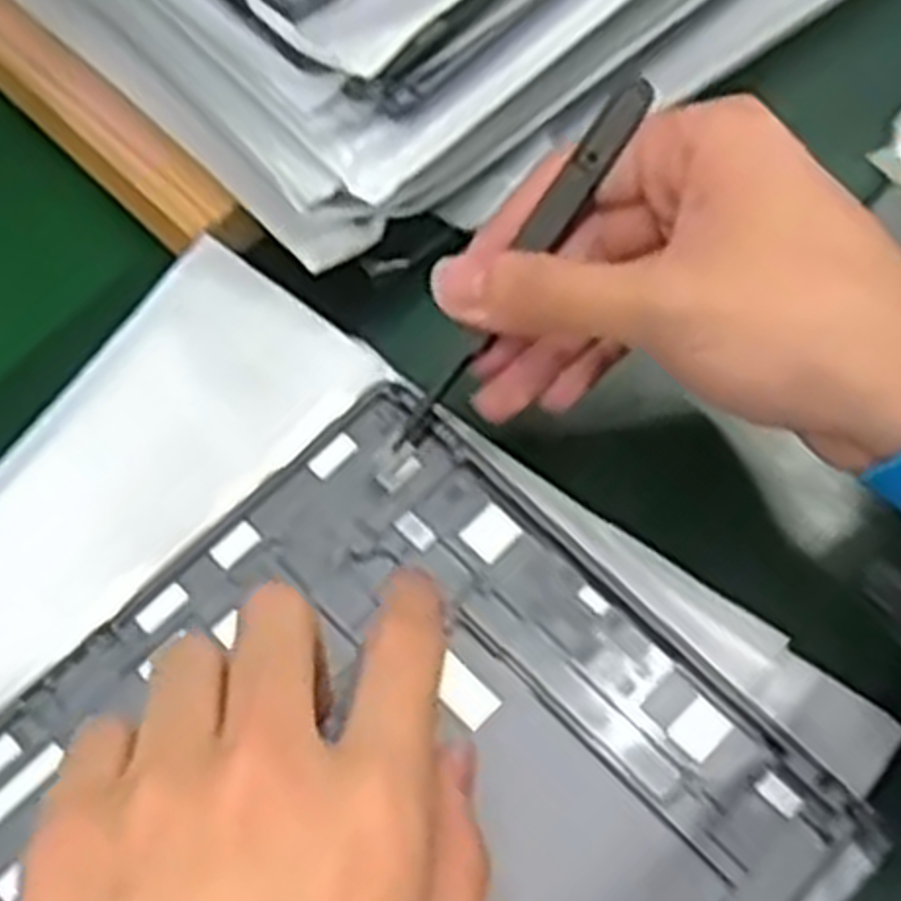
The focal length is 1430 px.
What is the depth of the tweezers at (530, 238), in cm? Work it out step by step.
Opposite edges: (648, 80), (392, 455)
Real span across the line of sight ≈ 11.9 cm
Apparent span = sqrt((648 - 392)^2 + (455 - 80)^2) = 454 px
Depth = focal length * real span / apparent span = 1430 * 11.9 / 454 = 37.5 cm
